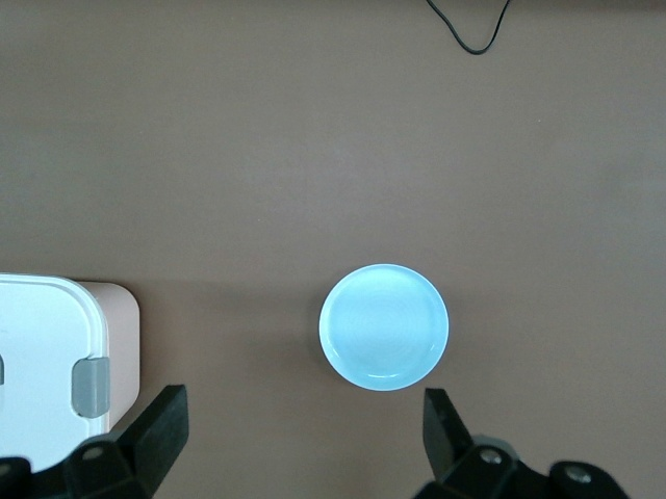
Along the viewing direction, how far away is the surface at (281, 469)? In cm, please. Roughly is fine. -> 61 centimeters
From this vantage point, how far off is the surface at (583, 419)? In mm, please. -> 602 millimeters
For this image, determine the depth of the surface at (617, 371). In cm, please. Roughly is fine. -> 60 centimeters
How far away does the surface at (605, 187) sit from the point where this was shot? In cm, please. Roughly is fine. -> 58 centimeters
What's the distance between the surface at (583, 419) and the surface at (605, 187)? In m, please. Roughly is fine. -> 0.35 meters
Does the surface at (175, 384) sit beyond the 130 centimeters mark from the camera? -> No
